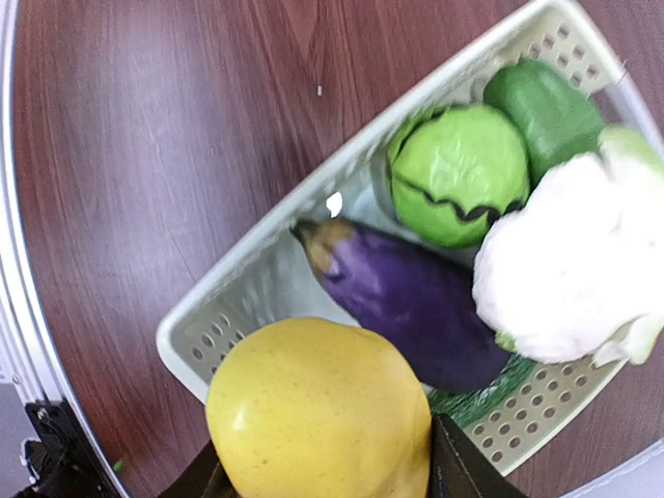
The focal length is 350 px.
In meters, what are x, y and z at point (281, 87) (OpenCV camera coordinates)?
(-0.037, -0.106, 0.216)

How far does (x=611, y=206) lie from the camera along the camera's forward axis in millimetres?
114

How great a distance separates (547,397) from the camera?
20.1 cm

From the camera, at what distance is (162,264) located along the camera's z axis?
0.754ft

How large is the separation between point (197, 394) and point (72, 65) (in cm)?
27.0

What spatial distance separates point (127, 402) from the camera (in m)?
0.245

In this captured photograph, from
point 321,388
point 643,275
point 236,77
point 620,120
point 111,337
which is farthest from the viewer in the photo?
point 111,337

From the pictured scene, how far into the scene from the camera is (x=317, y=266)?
0.182 metres

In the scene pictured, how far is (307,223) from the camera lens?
0.190 metres

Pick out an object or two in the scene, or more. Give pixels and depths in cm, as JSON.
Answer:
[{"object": "purple eggplant", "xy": [415, 296], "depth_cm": 16.8}, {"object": "white cauliflower", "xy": [576, 260], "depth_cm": 12.2}]

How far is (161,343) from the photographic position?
0.494 feet

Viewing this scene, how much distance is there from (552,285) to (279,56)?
212 mm

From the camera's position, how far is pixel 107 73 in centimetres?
20.7

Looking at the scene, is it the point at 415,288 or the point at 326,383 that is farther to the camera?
the point at 415,288

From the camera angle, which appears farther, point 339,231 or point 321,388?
point 339,231

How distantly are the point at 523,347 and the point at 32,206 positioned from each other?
0.365 meters

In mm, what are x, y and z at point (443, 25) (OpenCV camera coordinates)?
(77, -161, 213)

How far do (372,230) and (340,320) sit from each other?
0.269 ft
